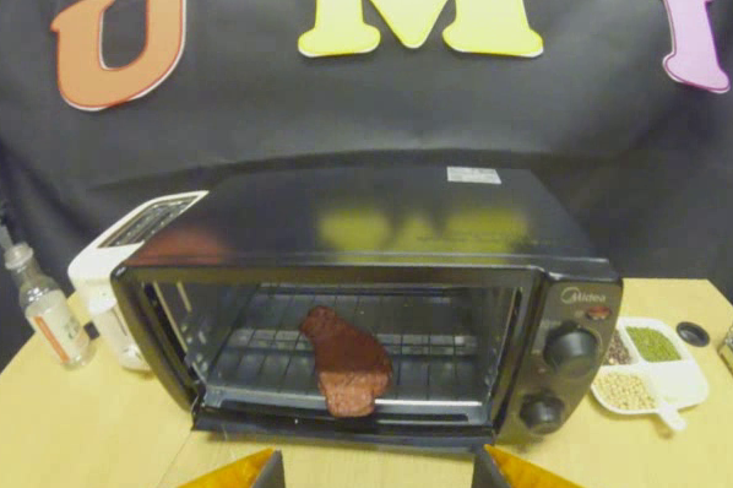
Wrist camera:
Prompt: Nearer to camera: the toaster oven, or the food?
A. the food
B. the toaster oven
Response: A

Prompt: Nearer to camera: the white appliance, or the divided dish?
A. the white appliance
B. the divided dish
Response: A

Prompt: Nearer to camera: the light wood table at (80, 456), or the bottle?
A. the light wood table
B. the bottle
Response: A

Prompt: Any idea how wide the food is?
A. 61mm
B. 121mm
C. 86mm
Response: A

